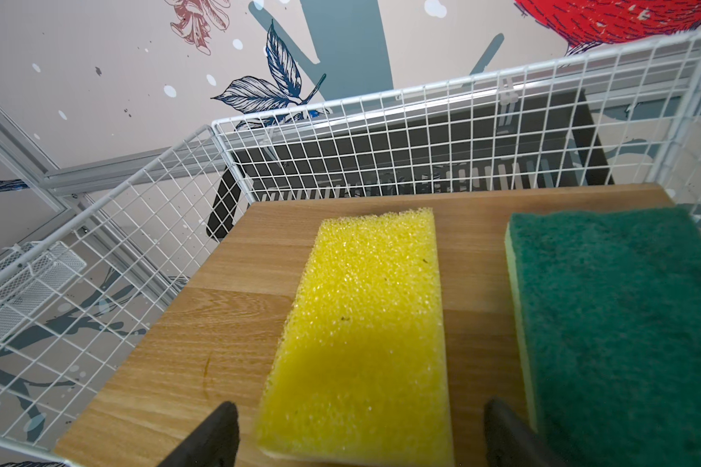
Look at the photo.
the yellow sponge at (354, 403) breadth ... 69mm
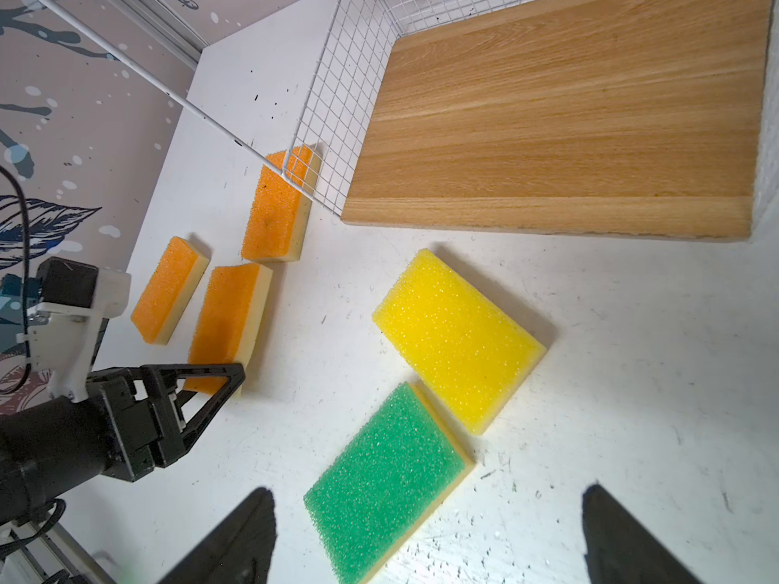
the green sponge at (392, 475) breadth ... 71mm
